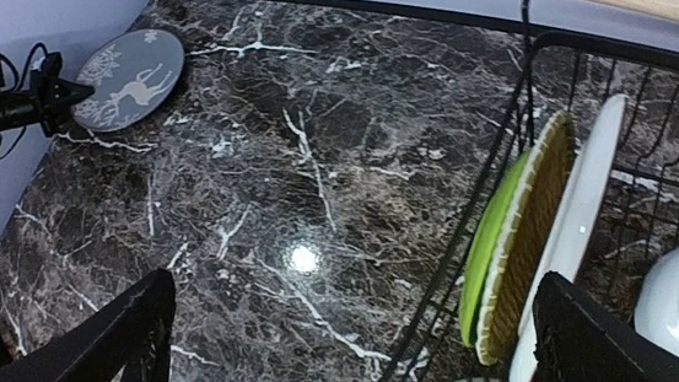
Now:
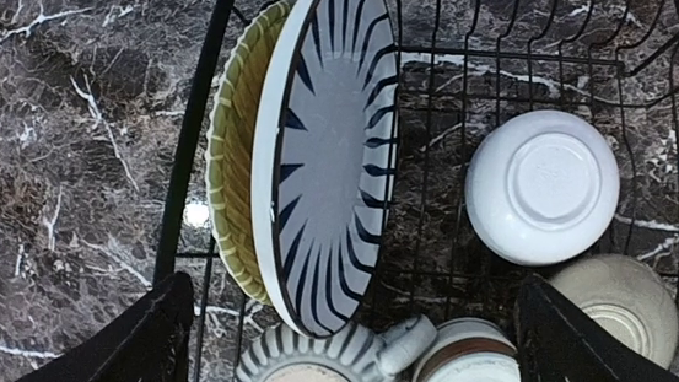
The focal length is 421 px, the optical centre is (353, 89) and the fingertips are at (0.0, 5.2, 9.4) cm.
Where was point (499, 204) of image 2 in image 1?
[669, 313]
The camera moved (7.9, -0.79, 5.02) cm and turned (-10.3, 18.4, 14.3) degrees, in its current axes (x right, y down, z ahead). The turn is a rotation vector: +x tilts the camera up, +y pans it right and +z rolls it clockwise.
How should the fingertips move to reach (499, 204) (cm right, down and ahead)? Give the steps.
Match in image 1: (669, 313)
Lens distortion: too large to triangulate
Depth ≈ 23.7 cm
Right of the camera ≈ 8.7 cm
Down from the camera ≈ 6.9 cm
Offset = (right, down, depth) - fingertips = (8.7, 6.9, 23.7) - (0.0, 5.2, 9.4) = (8.7, 1.7, 14.3) cm
Between the fingers? no
